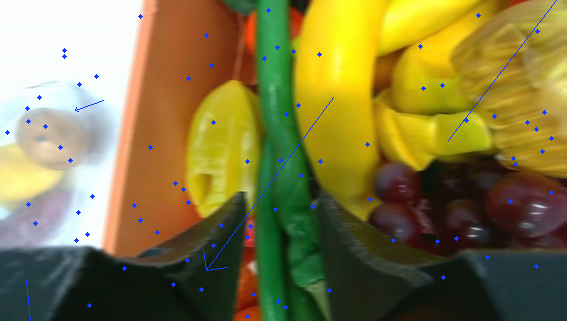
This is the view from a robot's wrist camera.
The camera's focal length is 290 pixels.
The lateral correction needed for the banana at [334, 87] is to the right.
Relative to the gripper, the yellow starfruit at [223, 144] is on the left.
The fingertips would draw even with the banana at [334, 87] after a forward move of 16 mm.
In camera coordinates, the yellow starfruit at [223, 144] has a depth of 166 mm.
